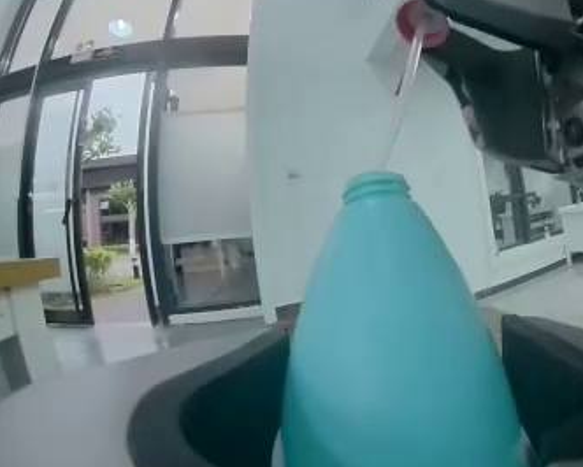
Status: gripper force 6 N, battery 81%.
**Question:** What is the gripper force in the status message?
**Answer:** The gripper force is 6 N.

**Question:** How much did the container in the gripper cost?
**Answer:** Can't tell from the photo.

**Question:** Which one is deeper in the image, the bottle at [397, 420] or point [388, 27]?
**Answer:** Point [388, 27]

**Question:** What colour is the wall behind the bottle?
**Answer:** The wall behind the bottle is white.

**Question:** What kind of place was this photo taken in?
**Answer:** Indoors, in a room with glass doors.

**Question:** The bottle at [397, 420] to point [366, 418], how far? Use inches.
**Answer:** Approximately 0.3 inches

